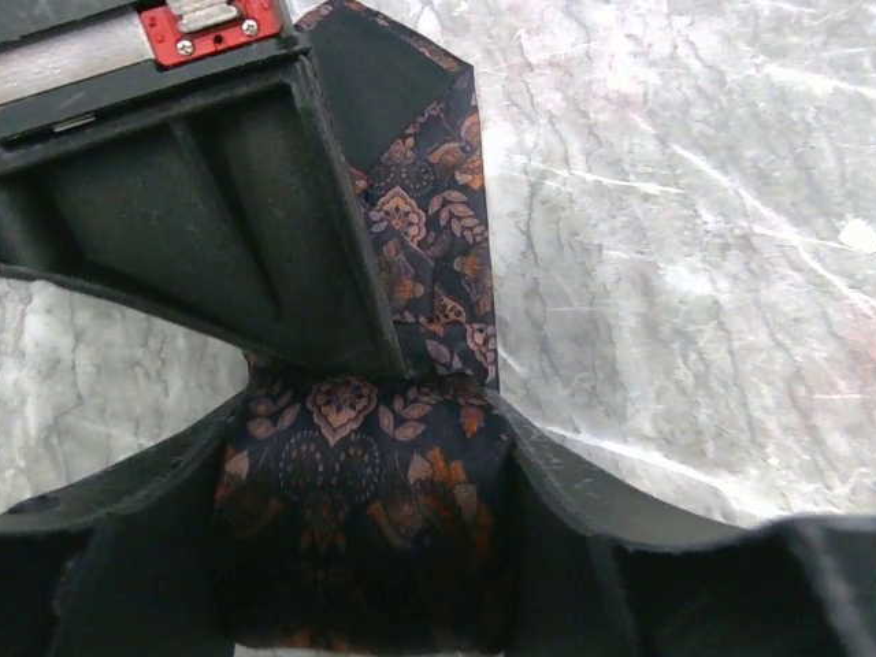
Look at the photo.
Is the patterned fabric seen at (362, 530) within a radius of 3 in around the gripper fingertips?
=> Yes.
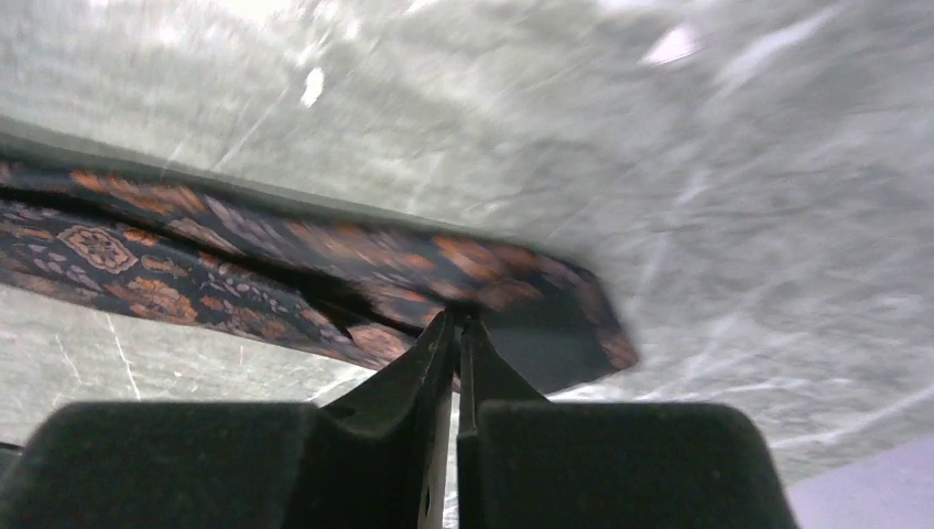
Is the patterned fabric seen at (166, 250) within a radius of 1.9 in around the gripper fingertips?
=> No.
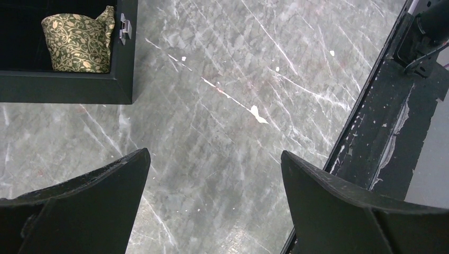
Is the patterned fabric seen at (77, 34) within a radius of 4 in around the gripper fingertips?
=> No.
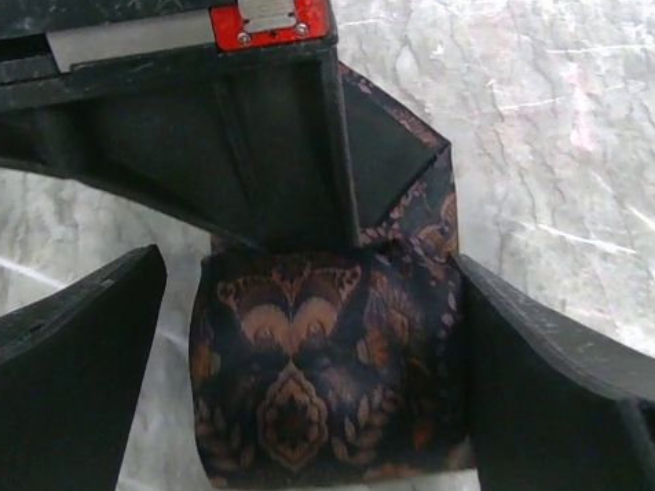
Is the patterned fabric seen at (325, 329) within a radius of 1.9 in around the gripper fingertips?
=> Yes.
